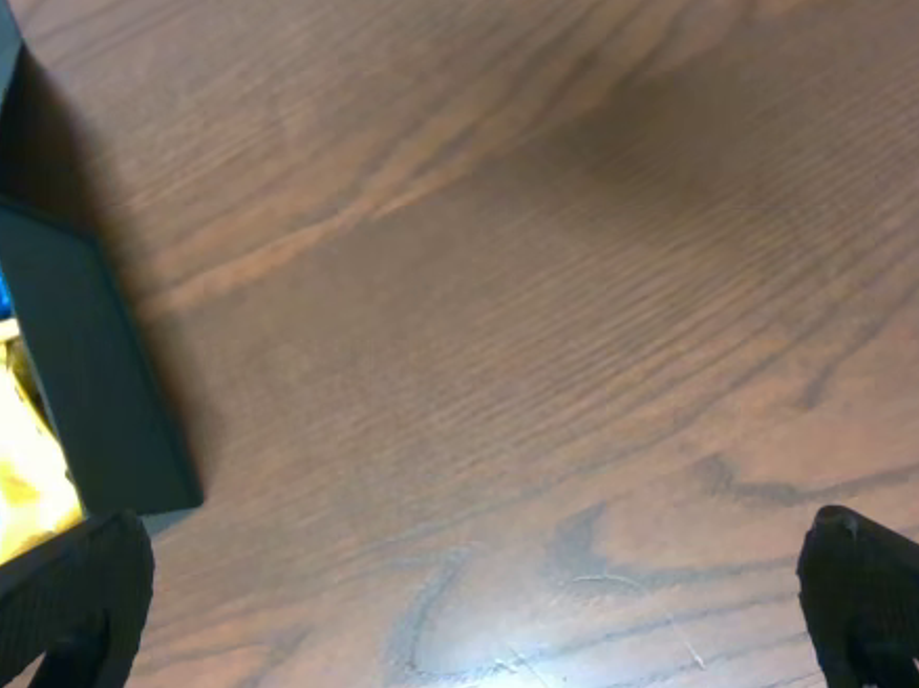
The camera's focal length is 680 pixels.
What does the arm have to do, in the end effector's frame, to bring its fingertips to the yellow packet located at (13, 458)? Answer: left: 20.7 centimetres, down: 11.7 centimetres, forward: 17.9 centimetres
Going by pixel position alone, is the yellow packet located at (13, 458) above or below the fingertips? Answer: above
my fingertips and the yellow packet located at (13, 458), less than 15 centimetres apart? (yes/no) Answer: no
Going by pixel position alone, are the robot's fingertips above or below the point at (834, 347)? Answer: below
